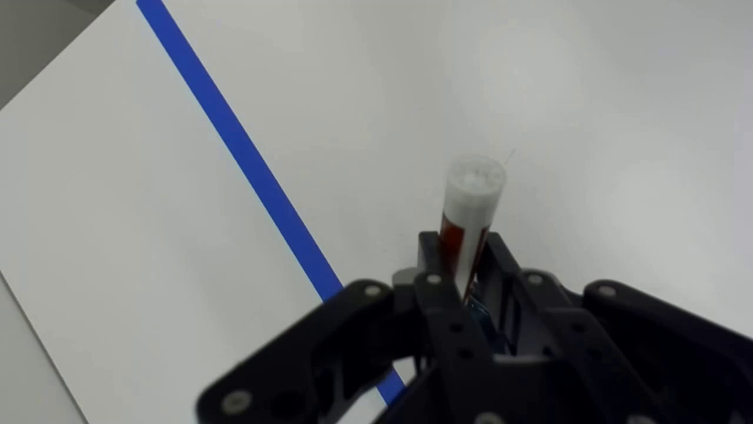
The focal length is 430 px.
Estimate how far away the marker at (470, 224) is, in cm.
13.8
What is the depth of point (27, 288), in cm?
46.2
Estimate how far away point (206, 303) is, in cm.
41.6
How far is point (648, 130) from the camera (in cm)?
33.2
